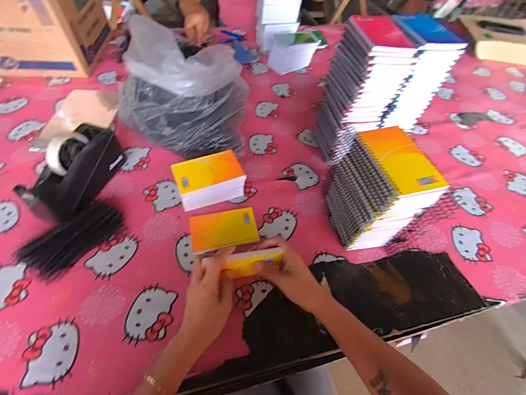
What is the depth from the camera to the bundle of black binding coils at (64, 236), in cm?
46.8
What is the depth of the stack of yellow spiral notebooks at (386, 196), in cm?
46.2
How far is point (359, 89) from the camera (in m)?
0.52
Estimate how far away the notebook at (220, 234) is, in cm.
51.5
